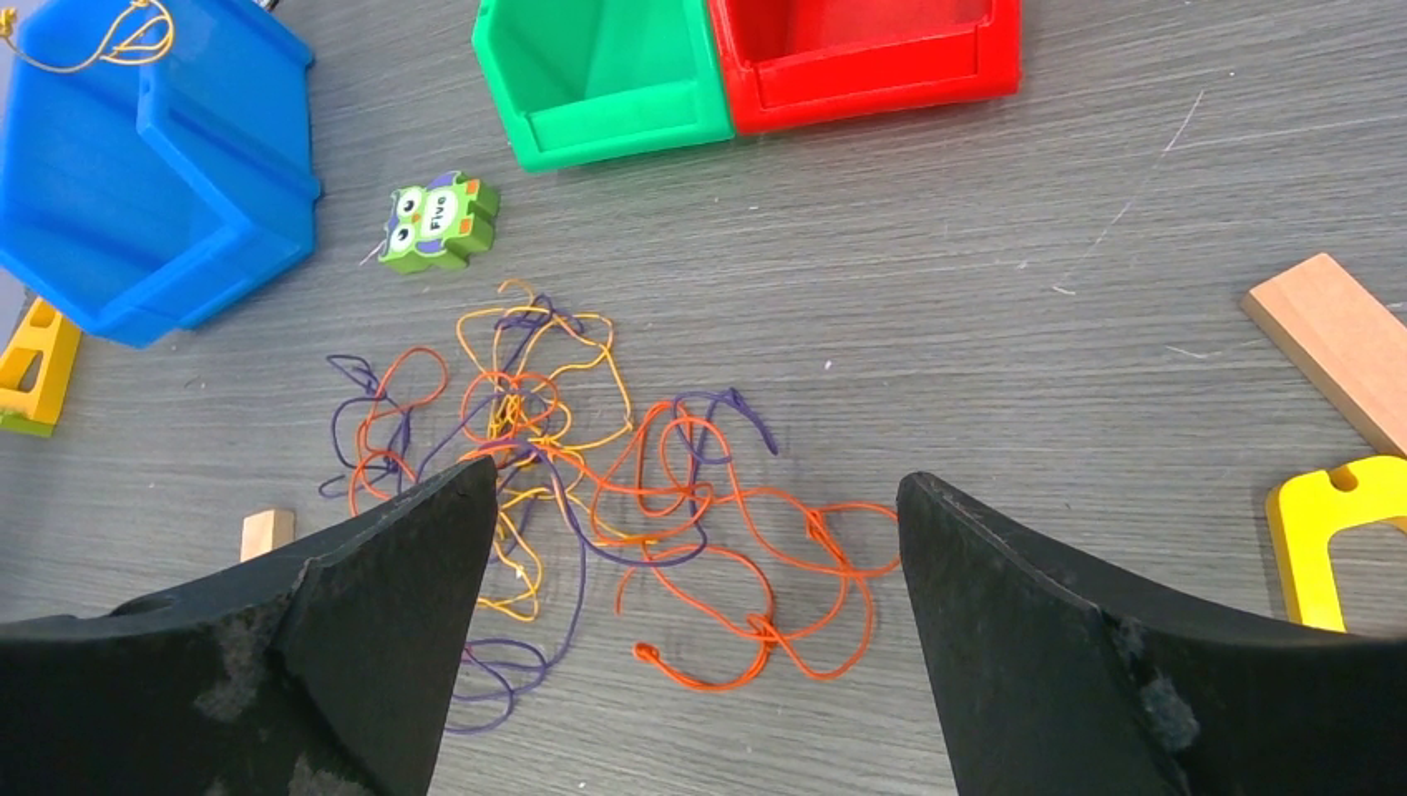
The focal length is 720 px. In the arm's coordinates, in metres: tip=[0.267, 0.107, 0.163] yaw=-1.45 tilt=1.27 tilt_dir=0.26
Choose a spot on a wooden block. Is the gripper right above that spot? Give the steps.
Wooden block: pixel (1321, 315)
Going straight down, the gripper lands at: (861, 567)
Offset right in the image ≈ 0.159 m
Offset up in the image ≈ 0.069 m
Image right, in the arm's axes = (cos(yaw), sin(yaw)) = (cos(-1.45), sin(-1.45)) = (0.121, -0.993)
Image up, in the arm's axes = (-sin(yaw), cos(yaw)) = (0.993, 0.121)
Move = offset right × image right + offset up × image up = 0.159 × (0.121, -0.993) + 0.069 × (0.993, 0.121) = (0.088, -0.150) m
Goal = tip + move = (0.267, 0.107) + (0.088, -0.150) = (0.355, -0.043) m
Length of the move = √(0.088² + (-0.150)²) = 0.174 m
Lined up (within 0.02 m)? 0.174 ≥ 0.02, so no
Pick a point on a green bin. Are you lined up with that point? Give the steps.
Green bin: pixel (603, 75)
Going straight down, the gripper lands at: (861, 567)
Offset right in the image ≈ -0.126 m
Offset up in the image ≈ 0.282 m
Image right, in the arm's axes = (cos(yaw), sin(yaw)) = (cos(-1.45), sin(-1.45)) = (0.121, -0.993)
Image up, in the arm's axes = (-sin(yaw), cos(yaw)) = (0.993, 0.121)
Move = offset right × image right + offset up × image up = -0.126 × (0.121, -0.993) + 0.282 × (0.993, 0.121) = (0.265, 0.159) m
Goal = tip + move = (0.267, 0.107) + (0.265, 0.159) = (0.532, 0.266) m
Length of the move = √(0.265² + 0.159²) = 0.309 m
Lined up (within 0.02 m)? 0.309 ≥ 0.02, so no
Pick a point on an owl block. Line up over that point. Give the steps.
Owl block: pixel (442, 214)
Going straight down, the gripper lands at: (861, 567)
Offset right in the image ≈ -0.218 m
Offset up in the image ≈ 0.204 m
Image right, in the arm's axes = (cos(yaw), sin(yaw)) = (cos(-1.45), sin(-1.45)) = (0.121, -0.993)
Image up, in the arm's axes = (-sin(yaw), cos(yaw)) = (0.993, 0.121)
Move = offset right × image right + offset up × image up = -0.218 × (0.121, -0.993) + 0.204 × (0.993, 0.121) = (0.176, 0.241) m
Goal = tip + move = (0.267, 0.107) + (0.176, 0.241) = (0.443, 0.348) m
Length of the move = √(0.176² + 0.241²) = 0.298 m
Lined up already (within 0.02 m)? 0.298 ≥ 0.02, so no
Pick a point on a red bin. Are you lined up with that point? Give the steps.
Red bin: pixel (828, 58)
Going straight down, the gripper lands at: (861, 567)
Offset right in the image ≈ 0.013 m (measured in the arm's xy plane; from this camera angle, the point appears left of the landing spot)
Offset up in the image ≈ 0.200 m
Image right, in the arm's axes = (cos(yaw), sin(yaw)) = (cos(-1.45), sin(-1.45)) = (0.121, -0.993)
Image up, in the arm's axes = (-sin(yaw), cos(yaw)) = (0.993, 0.121)
Move = offset right × image right + offset up × image up = 0.013 × (0.121, -0.993) + 0.200 × (0.993, 0.121) = (0.200, 0.011) m
Goal = tip + move = (0.267, 0.107) + (0.200, 0.011) = (0.467, 0.118) m
Length of the move = √(0.200² + 0.011²) = 0.200 m
Lined up (within 0.02 m)? 0.200 ≥ 0.02, so no
